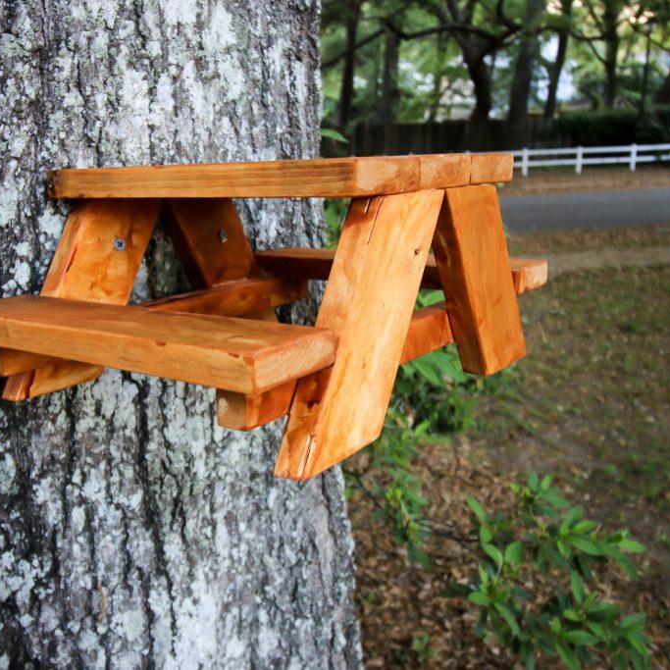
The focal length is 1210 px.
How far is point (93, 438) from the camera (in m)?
0.720
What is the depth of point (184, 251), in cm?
73.4
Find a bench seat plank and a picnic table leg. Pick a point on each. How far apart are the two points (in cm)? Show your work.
Bench seat plank: at (148, 340), depth ≈ 57.0 cm
Picnic table leg: at (361, 330), depth ≈ 60.1 cm
Difference in the image plane ≈ 10.3 cm
Depth difference = 60.1 − 57.0 = 3.1 cm
Distance = √(difference in the image plane² + depth difference²) = √(10.3² + 3.1²) = 10.8 cm
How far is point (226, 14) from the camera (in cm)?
75.3
